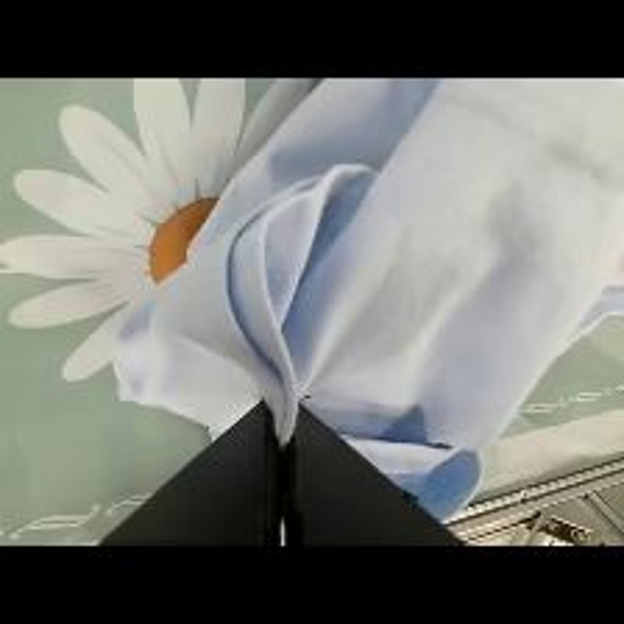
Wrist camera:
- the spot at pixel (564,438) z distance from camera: 39.4 centimetres
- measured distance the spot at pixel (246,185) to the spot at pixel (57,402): 9.6 centimetres
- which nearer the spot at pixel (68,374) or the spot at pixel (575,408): The spot at pixel (68,374)
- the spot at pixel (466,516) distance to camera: 40.0 centimetres
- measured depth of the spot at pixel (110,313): 20.5 centimetres
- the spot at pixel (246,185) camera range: 18.5 centimetres
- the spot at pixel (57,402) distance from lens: 21.7 centimetres
